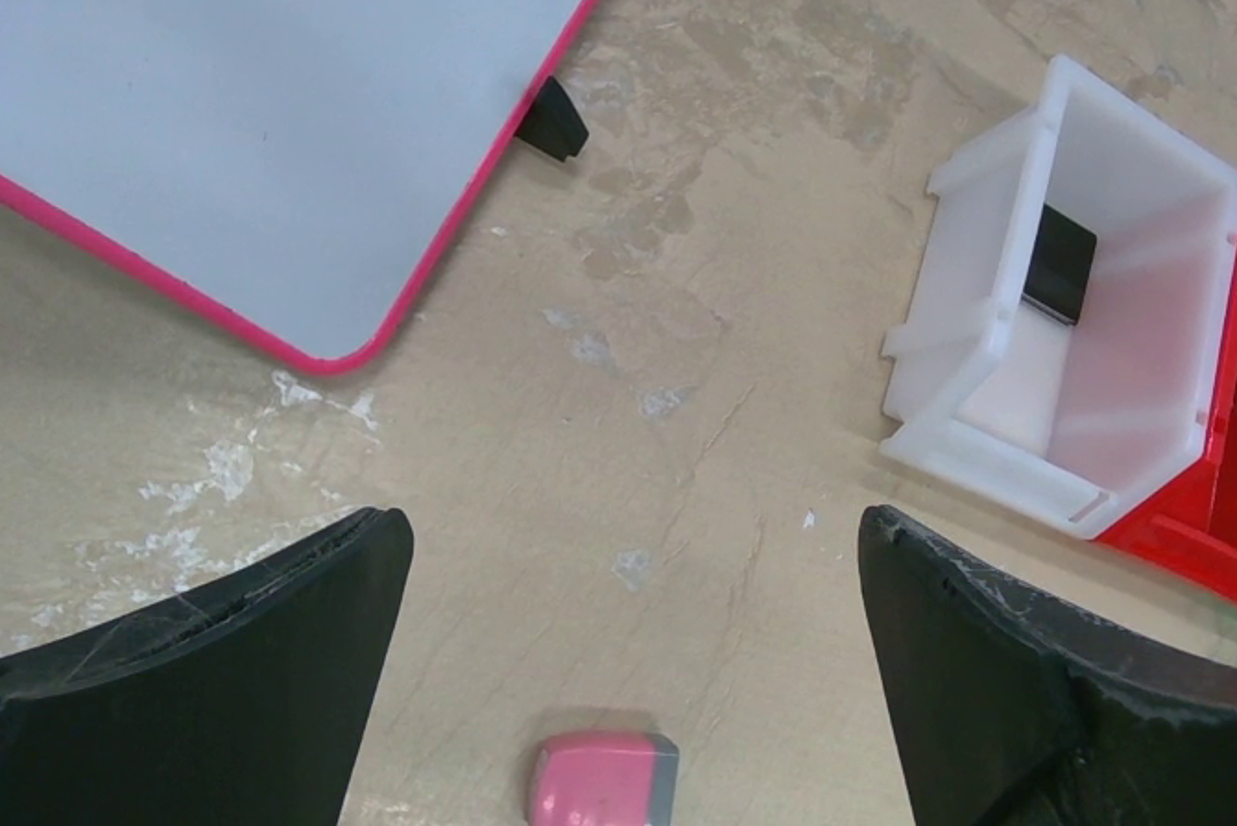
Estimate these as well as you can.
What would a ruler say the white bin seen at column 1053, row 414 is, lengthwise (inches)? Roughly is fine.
7
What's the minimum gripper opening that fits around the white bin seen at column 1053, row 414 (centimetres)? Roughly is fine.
13
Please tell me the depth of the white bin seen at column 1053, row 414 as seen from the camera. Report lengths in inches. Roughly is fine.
16
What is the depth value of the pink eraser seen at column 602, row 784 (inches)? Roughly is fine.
11
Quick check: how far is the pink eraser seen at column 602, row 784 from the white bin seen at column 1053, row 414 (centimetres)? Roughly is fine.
29
